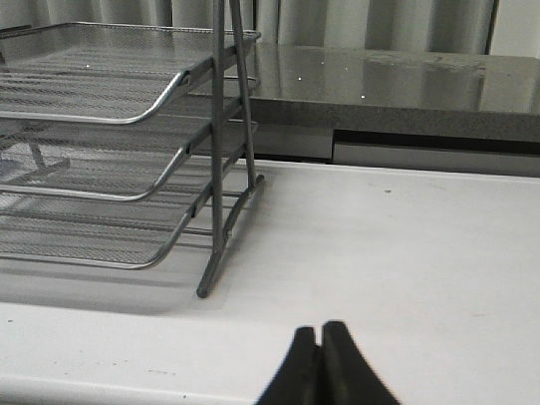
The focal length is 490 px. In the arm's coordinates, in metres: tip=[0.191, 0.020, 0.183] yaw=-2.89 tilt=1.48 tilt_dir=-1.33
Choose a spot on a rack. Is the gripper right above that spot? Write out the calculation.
Rack: pixel (110, 117)
Where the gripper would land: below the picture
Error right in the picture ≈ -0.155 m
Error up in the picture ≈ 0.275 m
Picture right, in the arm's axes = (cos(yaw), sin(yaw)) = (cos(-2.89), sin(-2.89)) = (-0.969, -0.249)
Picture up, in the arm's axes = (-sin(yaw), cos(yaw)) = (0.249, -0.969)
Move = error right × picture right + error up × picture up = -0.155 × (-0.969, -0.249) + 0.275 × (0.249, -0.969) = (0.219, -0.228) m
New position = tip + move = (0.191, 0.020) + (0.219, -0.228) = (0.410, -0.208) m
Length of the move = √(0.219² + (-0.228)²) = 0.316 m
Lined up (within 0.02 m)? 0.316 ≥ 0.02, so no
